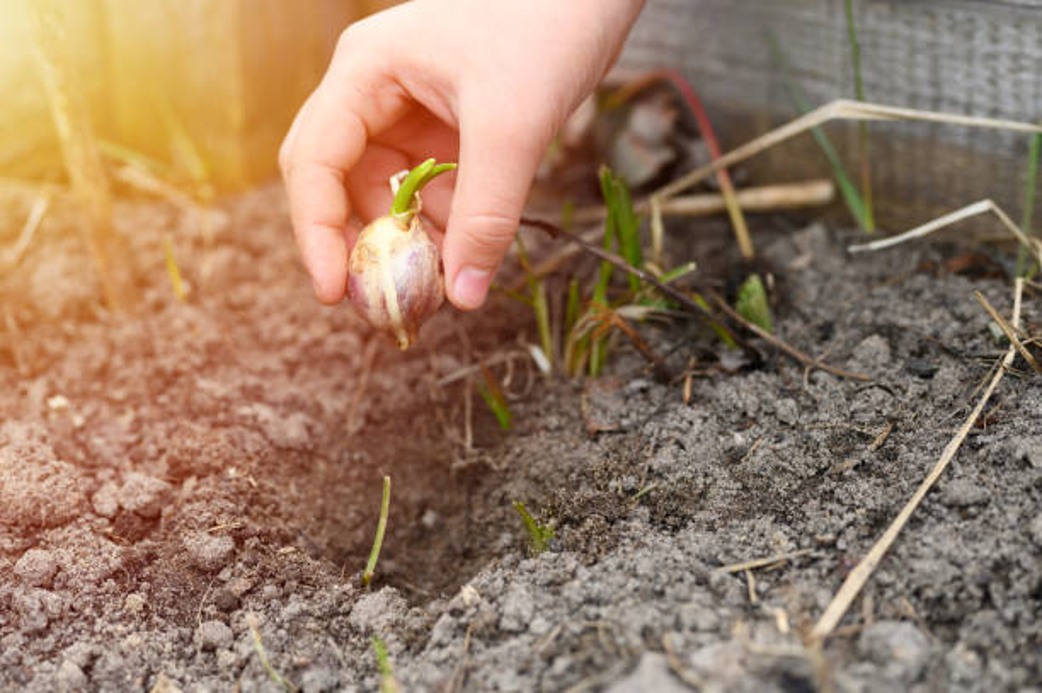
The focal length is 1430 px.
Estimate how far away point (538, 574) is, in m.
0.323
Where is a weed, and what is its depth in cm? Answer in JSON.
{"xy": [1029, 203], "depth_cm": 39.8}
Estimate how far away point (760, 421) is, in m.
0.357
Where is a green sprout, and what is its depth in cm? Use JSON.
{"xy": [823, 142], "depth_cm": 42.3}
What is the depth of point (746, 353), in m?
0.381
